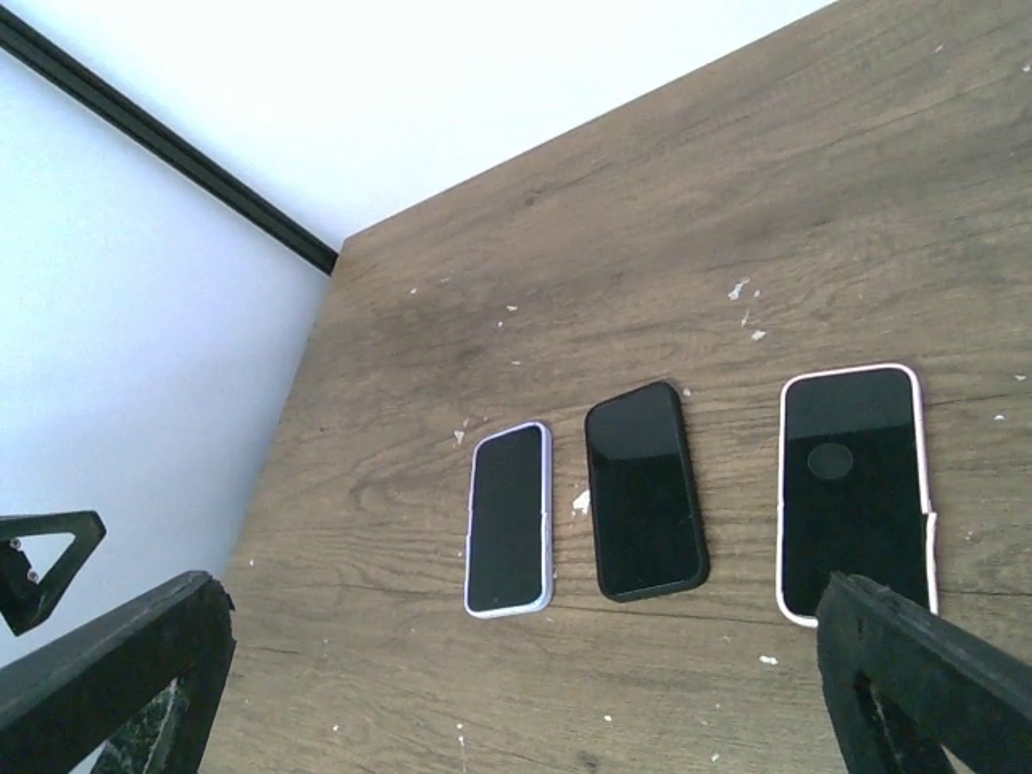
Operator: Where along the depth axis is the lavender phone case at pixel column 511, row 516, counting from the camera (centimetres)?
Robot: 49.5
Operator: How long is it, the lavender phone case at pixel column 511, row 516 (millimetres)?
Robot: 152
